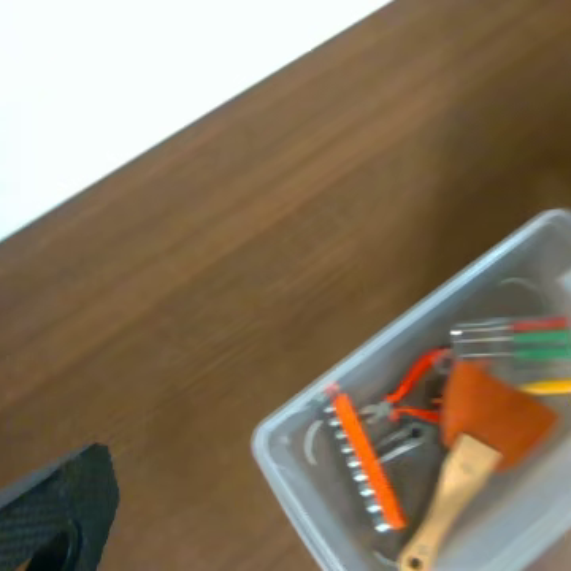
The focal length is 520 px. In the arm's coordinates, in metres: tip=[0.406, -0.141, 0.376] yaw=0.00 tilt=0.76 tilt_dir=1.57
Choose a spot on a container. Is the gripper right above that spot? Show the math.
Container: at (554, 272)
Spot straight below the gripper: (357, 450)
Gap right in the image ≈ 0.178 m
Gap up in the image ≈ 0.159 m
Image right, in the arm's axes = (cos(yaw), sin(yaw)) = (cos(0.00), sin(0.00)) = (1.000, 0.000)
Image up, in the arm's axes = (-sin(yaw), cos(yaw)) = (0.000, 1.000)
Move = gap right × image right + gap up × image up = 0.178 × (1.000, 0.000) + 0.159 × (0.000, 1.000) = (0.178, 0.159) m
Target = tip + move = (0.406, -0.141) + (0.178, 0.159) = (0.584, 0.018) m
Distance to move = √(0.178² + 0.159²) = 0.239 m
Lined up (within 0.02 m)? 0.239 ≥ 0.02, so no
